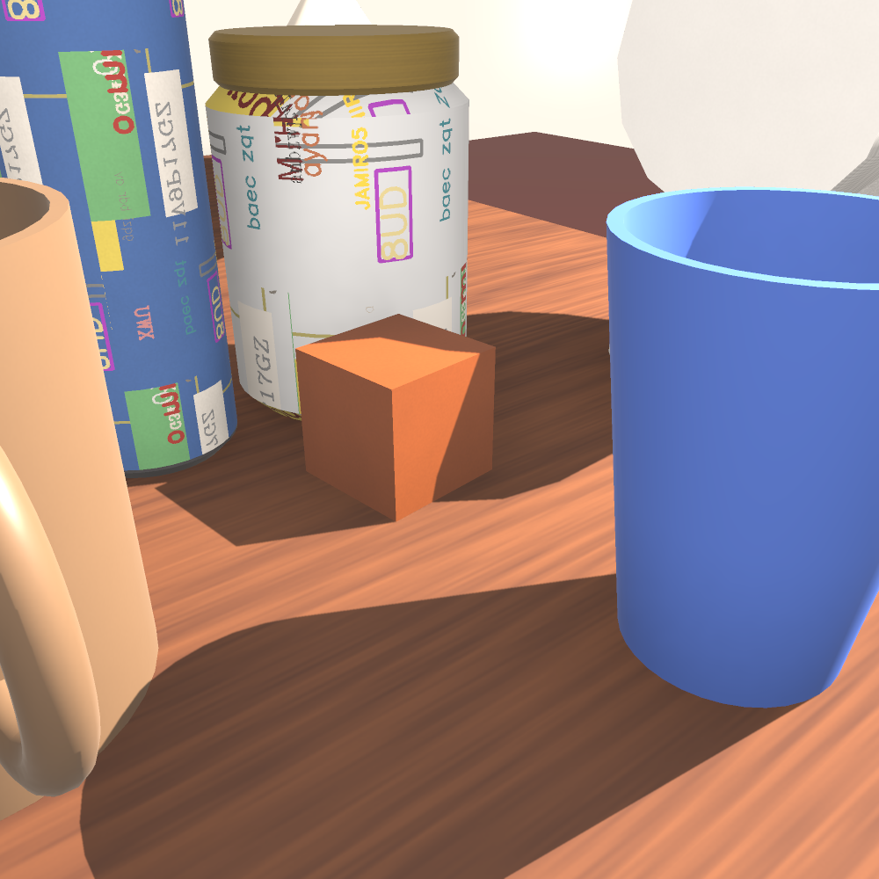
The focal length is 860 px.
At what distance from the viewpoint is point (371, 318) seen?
26.2 centimetres

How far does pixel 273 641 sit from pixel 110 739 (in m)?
0.039

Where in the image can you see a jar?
[337,187]

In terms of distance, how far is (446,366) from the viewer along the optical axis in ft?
0.746

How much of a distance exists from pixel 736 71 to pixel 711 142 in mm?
21

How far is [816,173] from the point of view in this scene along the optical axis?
0.240m

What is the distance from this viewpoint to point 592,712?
172 mm

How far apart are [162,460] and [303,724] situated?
0.109m

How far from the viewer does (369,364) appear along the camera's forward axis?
0.229 metres

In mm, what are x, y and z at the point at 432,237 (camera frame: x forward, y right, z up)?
(262, -2, 62)

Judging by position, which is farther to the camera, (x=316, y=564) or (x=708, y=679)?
(x=316, y=564)

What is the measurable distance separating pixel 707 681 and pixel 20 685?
0.127 metres

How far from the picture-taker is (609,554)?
0.220 m

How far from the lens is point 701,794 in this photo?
15.5 centimetres

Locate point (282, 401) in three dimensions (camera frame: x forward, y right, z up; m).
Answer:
(0.280, -0.051, 0.012)

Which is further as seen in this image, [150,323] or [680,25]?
[680,25]

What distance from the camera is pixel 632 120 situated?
278 mm

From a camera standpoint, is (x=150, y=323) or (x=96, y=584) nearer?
(x=96, y=584)

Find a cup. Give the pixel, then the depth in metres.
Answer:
(744, 435), 0.140 metres
